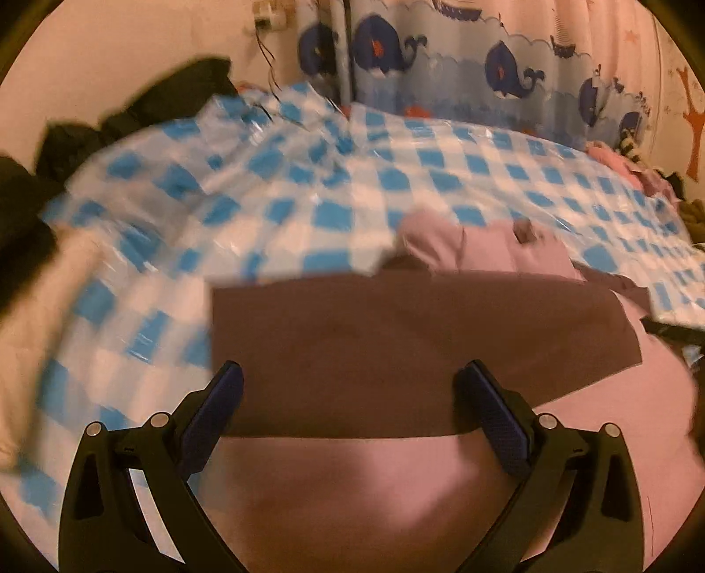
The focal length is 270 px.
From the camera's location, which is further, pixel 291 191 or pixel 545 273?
pixel 291 191

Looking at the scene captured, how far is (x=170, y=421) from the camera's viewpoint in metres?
0.062

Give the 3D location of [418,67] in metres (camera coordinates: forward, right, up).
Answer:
(0.626, 0.213, 0.689)

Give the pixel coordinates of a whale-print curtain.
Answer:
[484, 53]

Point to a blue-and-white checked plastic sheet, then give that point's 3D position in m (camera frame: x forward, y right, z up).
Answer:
(309, 194), at (0.407, -0.065, 0.146)

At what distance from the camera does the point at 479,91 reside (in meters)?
0.666

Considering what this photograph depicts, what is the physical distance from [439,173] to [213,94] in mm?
473

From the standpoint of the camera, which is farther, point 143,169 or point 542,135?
point 542,135

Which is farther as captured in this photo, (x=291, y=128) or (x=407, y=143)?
(x=407, y=143)

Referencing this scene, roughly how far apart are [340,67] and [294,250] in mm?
702

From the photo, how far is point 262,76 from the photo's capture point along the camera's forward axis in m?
0.700

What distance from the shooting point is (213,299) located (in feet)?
0.588

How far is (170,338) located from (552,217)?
599 millimetres

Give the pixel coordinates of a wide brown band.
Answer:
[418, 347]

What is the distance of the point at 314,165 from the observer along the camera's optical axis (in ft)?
1.556

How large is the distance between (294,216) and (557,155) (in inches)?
28.44

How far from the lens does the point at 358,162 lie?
1.619 feet

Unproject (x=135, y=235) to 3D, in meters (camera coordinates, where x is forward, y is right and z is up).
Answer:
(0.255, -0.267, 0.064)

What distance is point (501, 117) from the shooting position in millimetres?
734

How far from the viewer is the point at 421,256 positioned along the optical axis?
21.5cm

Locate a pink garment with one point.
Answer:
(396, 497)
